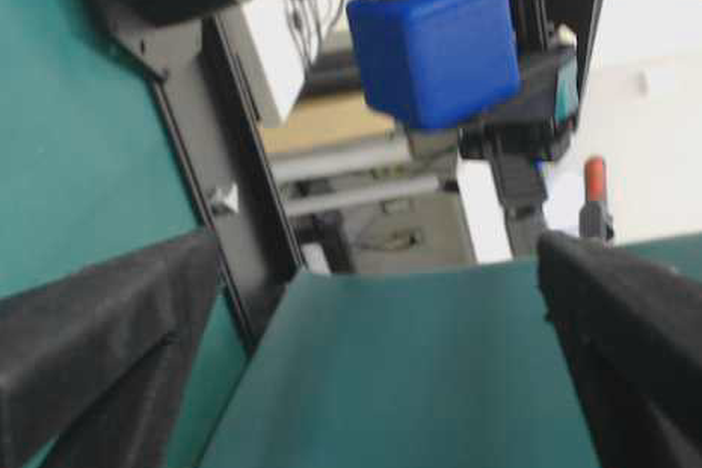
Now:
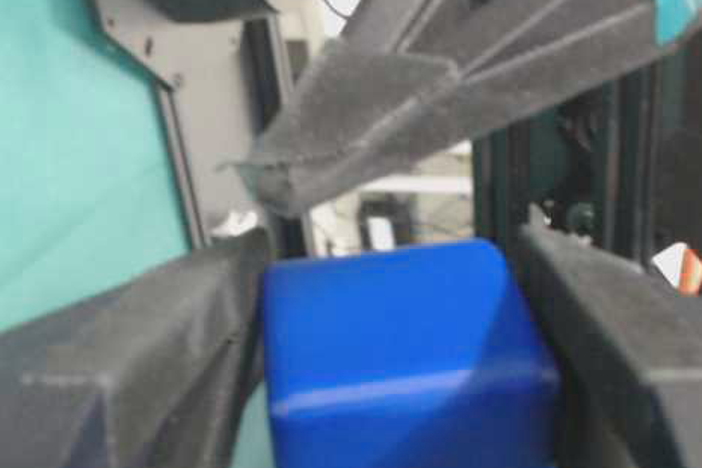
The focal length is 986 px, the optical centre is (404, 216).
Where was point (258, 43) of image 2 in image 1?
[213, 48]
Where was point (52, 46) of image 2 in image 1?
[74, 50]
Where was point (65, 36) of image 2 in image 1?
[81, 43]
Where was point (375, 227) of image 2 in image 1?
[309, 255]
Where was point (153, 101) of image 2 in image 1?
[149, 93]
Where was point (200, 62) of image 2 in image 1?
[178, 58]
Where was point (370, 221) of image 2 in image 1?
[305, 248]
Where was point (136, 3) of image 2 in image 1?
[128, 14]
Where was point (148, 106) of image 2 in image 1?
[146, 97]
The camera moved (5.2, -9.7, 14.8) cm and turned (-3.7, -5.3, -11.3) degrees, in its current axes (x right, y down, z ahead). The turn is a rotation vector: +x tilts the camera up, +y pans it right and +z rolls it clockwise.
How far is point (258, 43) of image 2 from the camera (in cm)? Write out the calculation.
In image 1: (213, 48)
Lens distortion: small
With the camera's turn undone = (213, 48) rotated by (3.7, 5.3, 11.3) degrees = (346, -41)
Shift in x = 346 - 258 = 88 px
Pixels from centre = 346 - 404 = -58 px
Depth = (focal length × move right - pixels from centre × move ahead) / shift = (986 × 5.2 - (-58) × 14.8) / 88 = (5127.2 - (-858.4)) / 88 = 5985.6 / 88 = 68.0 cm
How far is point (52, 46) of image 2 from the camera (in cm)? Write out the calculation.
In image 1: (74, 50)
Lens distortion: small
With the camera's turn undone = (74, 50) rotated by (3.7, 5.3, 11.3) degrees = (212, -63)
Shift in x = 212 - 52 = 160 px
Pixels from centre = 212 - 404 = -192 px
Depth = (focal length × move right - pixels from centre × move ahead) / shift = (986 × 5.2 - (-192) × 14.8) / 160 = (5127.2 - (-2841.6)) / 160 = 7968.8 / 160 = 49.8 cm
